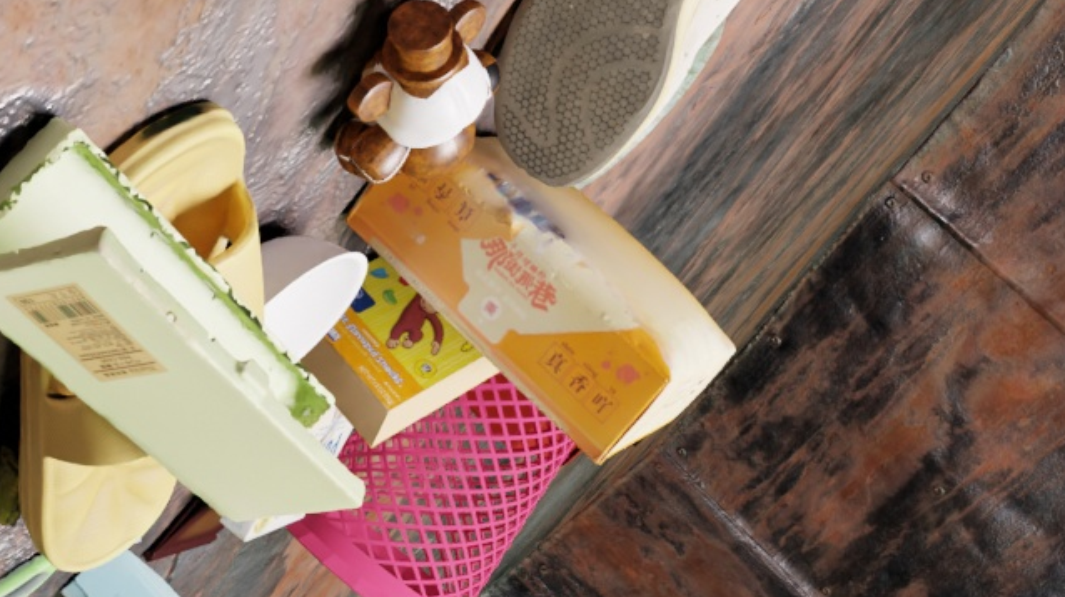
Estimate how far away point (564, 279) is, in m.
0.818
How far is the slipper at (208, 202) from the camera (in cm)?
67.1
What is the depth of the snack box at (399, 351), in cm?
92.2
